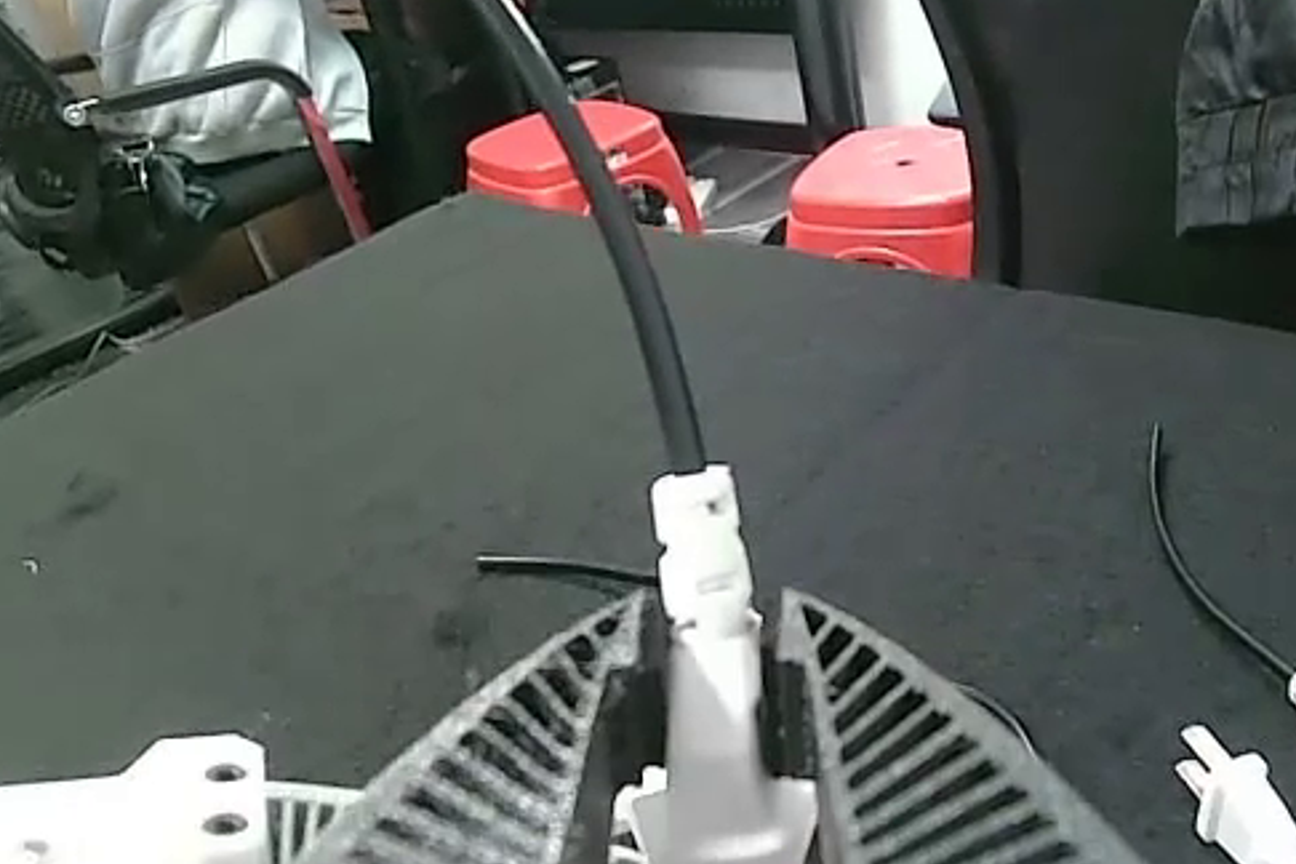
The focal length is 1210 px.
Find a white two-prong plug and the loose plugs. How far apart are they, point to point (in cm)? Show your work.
White two-prong plug: at (710, 774), depth ≈ 12.4 cm
Loose plugs: at (1254, 809), depth ≈ 27.3 cm
Gap across the image ≈ 12.4 cm
Depth gap = 27.3 - 12.4 = 14.9 cm
Total distance = sqrt(gap across the image^2 + depth gap^2) = sqrt(12.4^2 + 14.9^2) = 19.4 cm
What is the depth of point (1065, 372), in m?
0.437
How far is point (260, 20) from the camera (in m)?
1.475
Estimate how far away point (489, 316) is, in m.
0.550
